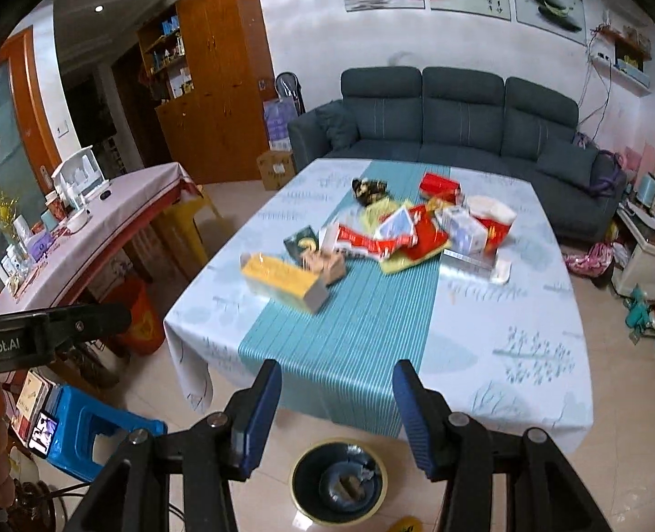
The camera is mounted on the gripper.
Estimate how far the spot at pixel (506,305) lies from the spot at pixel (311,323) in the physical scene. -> 0.272 m
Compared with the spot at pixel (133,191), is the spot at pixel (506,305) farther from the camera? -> no
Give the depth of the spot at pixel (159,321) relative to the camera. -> 1.201 m
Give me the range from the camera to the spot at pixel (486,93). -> 1.345 m
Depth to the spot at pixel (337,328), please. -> 0.343 m
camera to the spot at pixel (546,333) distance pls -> 0.278 m
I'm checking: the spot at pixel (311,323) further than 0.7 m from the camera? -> no
